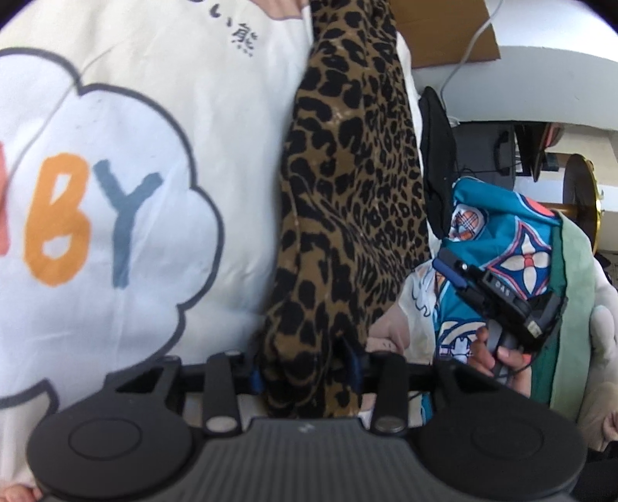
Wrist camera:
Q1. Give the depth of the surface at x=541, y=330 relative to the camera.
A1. ~0.250 m.

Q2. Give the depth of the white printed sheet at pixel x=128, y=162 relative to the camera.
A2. ~0.095 m.

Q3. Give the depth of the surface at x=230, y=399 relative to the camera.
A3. ~0.068 m.

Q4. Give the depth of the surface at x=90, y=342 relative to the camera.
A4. ~0.084 m.

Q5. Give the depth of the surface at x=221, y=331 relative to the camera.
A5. ~0.137 m.

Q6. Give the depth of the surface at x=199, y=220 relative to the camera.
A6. ~0.126 m.

